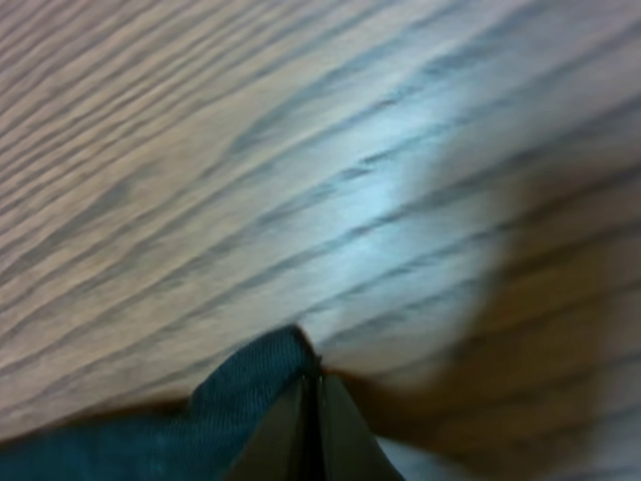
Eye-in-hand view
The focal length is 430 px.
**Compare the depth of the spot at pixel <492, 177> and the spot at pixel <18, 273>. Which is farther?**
the spot at pixel <18, 273>

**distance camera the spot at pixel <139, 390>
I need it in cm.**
about 11.7 cm

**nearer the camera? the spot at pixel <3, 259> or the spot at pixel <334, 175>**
the spot at pixel <334, 175>

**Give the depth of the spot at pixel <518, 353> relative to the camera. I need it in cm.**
about 8.6 cm

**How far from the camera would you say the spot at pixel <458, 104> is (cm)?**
about 8.5 cm

